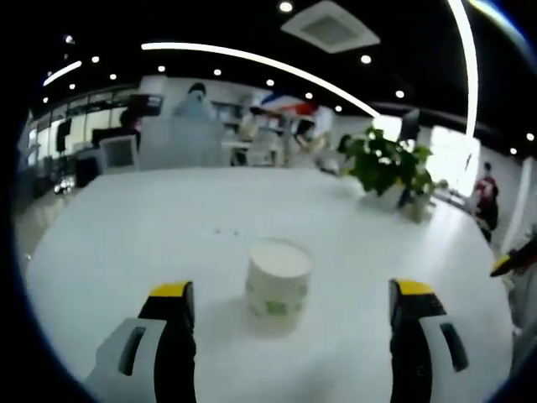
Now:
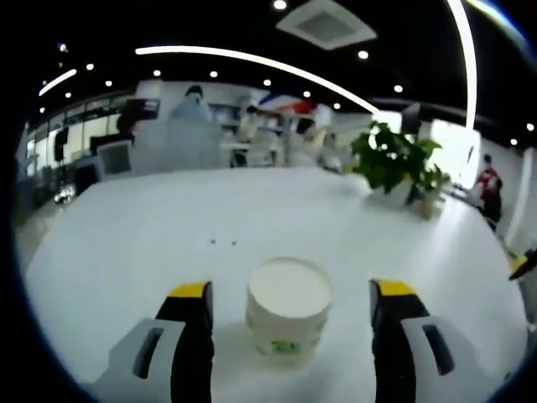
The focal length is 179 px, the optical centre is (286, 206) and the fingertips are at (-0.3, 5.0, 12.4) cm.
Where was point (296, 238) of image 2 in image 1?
[292, 232]
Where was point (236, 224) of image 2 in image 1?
[236, 219]
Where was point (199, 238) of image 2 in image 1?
[200, 231]
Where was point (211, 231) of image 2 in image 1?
[212, 224]
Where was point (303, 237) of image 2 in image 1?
[298, 232]
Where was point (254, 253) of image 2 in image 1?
[254, 244]
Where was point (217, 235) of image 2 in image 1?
[219, 228]
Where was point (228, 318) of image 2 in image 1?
[228, 295]
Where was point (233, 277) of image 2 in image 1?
[233, 264]
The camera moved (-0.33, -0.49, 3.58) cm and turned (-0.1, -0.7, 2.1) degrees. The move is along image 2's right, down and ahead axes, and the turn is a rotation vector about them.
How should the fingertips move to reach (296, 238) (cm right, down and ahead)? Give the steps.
Same point in image 1: (292, 232)
Lens distortion: small
With the camera's turn undone = (292, 232) rotated by (0.1, 0.7, -2.1) degrees = (295, 231)
Disparity in y = 231 - 238 = -7 px, too small to triangulate
Estimated depth ~ 31.2 cm
Right of the camera = (x - centre x) * depth / focal length = (296 - 286) * 31.2 / 179 = 1.7 cm
Down from the camera = (y - centre y) * depth / focal length = (238 - 206) * 31.2 / 179 = 5.6 cm
Offset = (right, down, depth) - fingertips = (1.7, 5.6, 31.2) - (-0.3, 5.0, 12.4) = (2.0, 0.6, 18.8) cm
Would the fingertips close on that exact spot? no
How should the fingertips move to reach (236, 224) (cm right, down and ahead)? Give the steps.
Same point in image 1: (236, 219)
Lens distortion: small
With the camera's turn undone = (236, 219) rotated by (0.1, 0.7, -2.1) degrees = (239, 220)
Disparity in y = 220 - 224 = -4 px, too small to triangulate
Estimated depth ~ 33.1 cm
Right of the camera ~ -9.7 cm
Down from the camera ~ 3.4 cm
Offset = (right, down, depth) - fingertips = (-9.7, 3.4, 33.1) - (-0.3, 5.0, 12.4) = (-9.4, -1.6, 20.7) cm
Would the fingertips close on that exact spot? no
